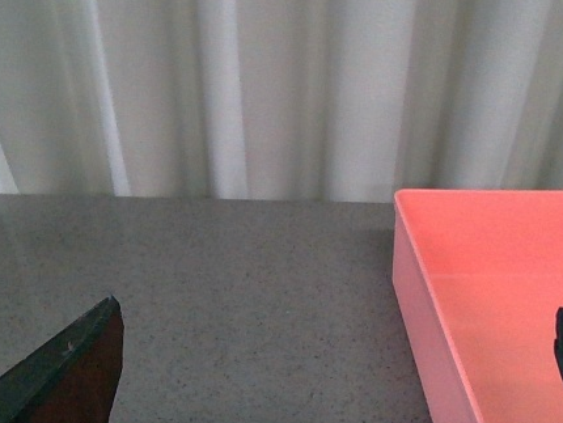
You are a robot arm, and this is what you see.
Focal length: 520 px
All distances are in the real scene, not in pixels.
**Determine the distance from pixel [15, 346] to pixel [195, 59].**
384 mm

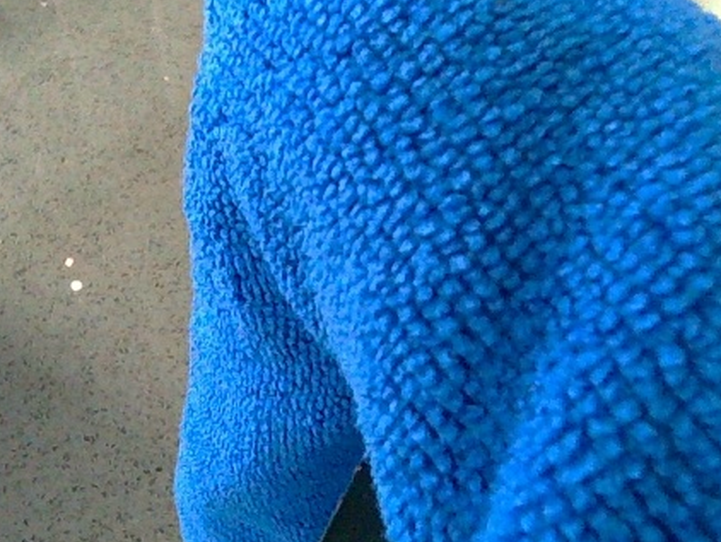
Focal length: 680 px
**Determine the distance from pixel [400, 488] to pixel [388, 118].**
34 mm

